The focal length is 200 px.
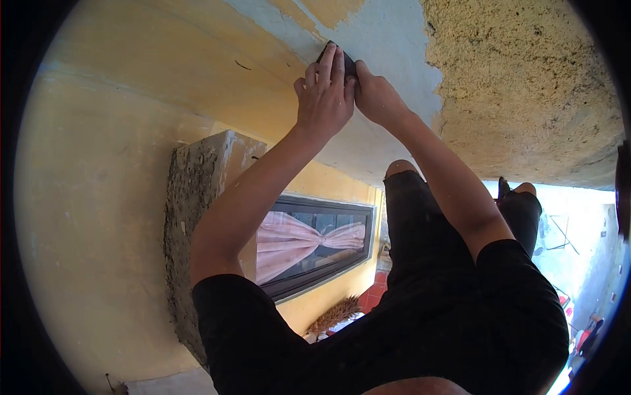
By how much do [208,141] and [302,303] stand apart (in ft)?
3.481

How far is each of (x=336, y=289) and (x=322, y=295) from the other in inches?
8.95

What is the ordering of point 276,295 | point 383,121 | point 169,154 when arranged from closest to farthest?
point 383,121
point 169,154
point 276,295

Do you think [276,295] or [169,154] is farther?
[276,295]

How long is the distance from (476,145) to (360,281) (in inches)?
66.84

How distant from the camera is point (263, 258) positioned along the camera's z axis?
1.014m

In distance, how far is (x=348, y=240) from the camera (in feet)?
6.255

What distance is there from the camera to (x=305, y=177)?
3.516ft

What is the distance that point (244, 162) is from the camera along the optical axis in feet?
1.218

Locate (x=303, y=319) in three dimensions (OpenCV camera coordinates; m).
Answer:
(-0.120, 0.793, 1.076)

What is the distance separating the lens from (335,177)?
134.0cm

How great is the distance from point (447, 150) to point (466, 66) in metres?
0.169

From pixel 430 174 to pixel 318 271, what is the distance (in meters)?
1.282

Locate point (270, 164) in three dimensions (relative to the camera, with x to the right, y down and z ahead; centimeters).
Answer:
(-7.4, -4.0, 27.7)

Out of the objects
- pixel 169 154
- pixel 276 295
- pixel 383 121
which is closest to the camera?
pixel 383 121

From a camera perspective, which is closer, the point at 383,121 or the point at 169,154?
the point at 383,121

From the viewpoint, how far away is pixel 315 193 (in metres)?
1.199

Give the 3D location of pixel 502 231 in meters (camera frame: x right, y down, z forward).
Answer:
(0.266, 0.058, 0.206)

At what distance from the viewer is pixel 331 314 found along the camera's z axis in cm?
127.0

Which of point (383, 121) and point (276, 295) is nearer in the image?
point (383, 121)

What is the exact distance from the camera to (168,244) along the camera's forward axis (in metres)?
0.462

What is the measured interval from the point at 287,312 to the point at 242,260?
0.775 m

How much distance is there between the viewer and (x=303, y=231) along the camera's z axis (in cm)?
128.9
